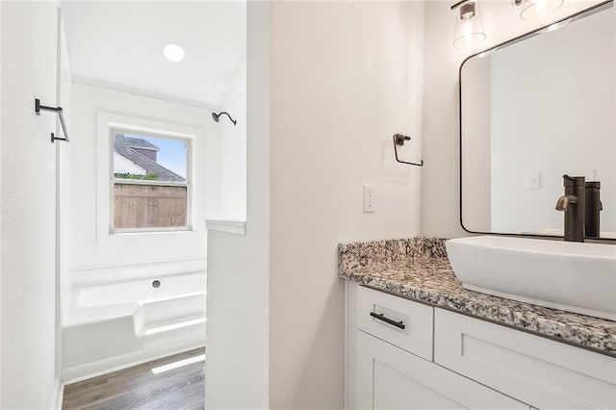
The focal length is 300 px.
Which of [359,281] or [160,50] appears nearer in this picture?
[359,281]

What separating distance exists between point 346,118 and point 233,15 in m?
2.14

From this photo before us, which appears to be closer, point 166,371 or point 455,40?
point 455,40

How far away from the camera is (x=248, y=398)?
3.69 ft

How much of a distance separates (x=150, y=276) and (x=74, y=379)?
1.06 meters

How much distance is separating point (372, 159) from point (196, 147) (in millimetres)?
2621

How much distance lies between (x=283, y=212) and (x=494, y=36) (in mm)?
1174

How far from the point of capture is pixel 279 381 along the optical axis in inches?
39.9

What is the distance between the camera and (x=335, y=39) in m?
1.14

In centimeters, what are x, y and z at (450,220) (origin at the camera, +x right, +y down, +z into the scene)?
(67, 7, 143)

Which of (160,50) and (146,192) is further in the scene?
(146,192)

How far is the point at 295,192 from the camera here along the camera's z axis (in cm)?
104

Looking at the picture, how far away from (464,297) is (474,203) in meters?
0.67

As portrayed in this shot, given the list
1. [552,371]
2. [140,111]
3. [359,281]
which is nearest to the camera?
[552,371]

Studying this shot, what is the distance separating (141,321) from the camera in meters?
2.37

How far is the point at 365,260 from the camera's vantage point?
1.21 meters

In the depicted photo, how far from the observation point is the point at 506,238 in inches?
45.4

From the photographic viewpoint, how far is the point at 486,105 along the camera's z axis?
51.4 inches

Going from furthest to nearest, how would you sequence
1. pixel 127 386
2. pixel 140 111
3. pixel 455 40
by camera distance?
pixel 140 111, pixel 127 386, pixel 455 40

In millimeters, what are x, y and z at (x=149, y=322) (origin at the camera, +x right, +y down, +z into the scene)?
(-1263, 941, 2420)

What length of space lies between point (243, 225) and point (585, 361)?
0.99 meters

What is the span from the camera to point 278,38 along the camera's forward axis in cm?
99

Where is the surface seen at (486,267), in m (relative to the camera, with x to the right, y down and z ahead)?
(0.47, 0.16, 0.81)
